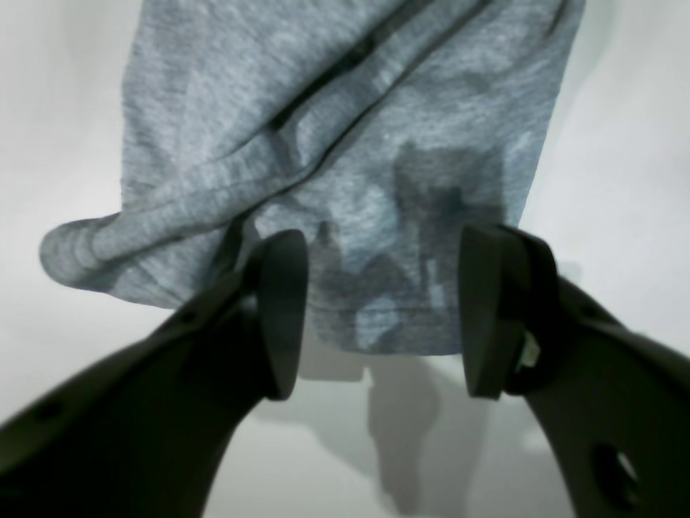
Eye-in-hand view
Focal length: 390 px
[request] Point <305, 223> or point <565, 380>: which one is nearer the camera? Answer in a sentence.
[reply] Comparing point <305, 223> with point <565, 380>, the nearer to the camera is point <565, 380>.
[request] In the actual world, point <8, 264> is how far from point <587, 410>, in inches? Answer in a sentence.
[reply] The segment joining point <8, 264> and point <587, 410> has a length of 10.7 in.
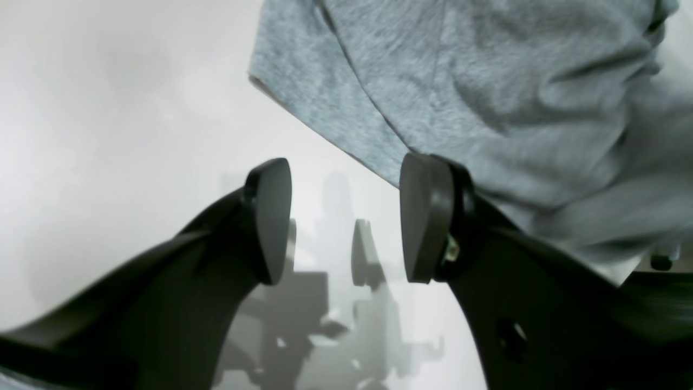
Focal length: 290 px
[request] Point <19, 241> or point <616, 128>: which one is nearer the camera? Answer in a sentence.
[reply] Comparing point <19, 241> with point <616, 128>, the nearer to the camera is point <19, 241>.
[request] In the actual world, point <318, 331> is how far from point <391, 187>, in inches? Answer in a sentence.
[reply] The segment joining point <318, 331> and point <391, 187> has a length of 5.0 in.
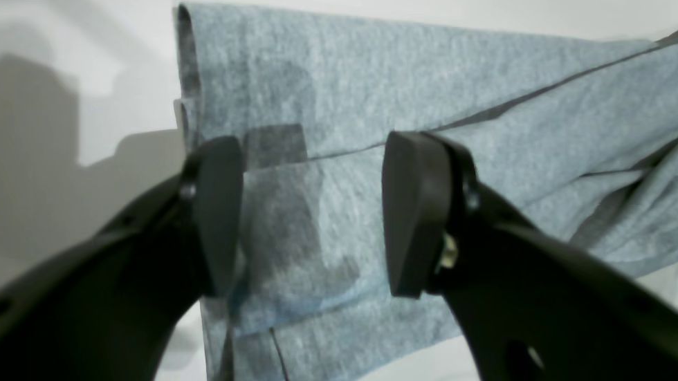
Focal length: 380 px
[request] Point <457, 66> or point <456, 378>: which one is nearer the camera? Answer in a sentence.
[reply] Comparing point <457, 66> with point <456, 378>, the nearer to the camera is point <457, 66>.
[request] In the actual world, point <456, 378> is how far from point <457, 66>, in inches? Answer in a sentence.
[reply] The segment joining point <456, 378> and point <457, 66> has a length of 7.9 in.
